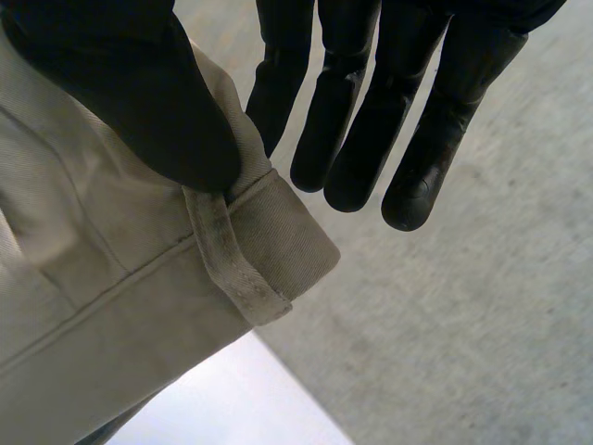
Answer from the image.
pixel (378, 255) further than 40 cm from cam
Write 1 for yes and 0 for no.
1
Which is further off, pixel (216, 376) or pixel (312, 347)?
Pixel (312, 347).
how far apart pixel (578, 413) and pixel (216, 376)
65 cm.
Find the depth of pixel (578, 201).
66 cm.
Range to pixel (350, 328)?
76 cm.
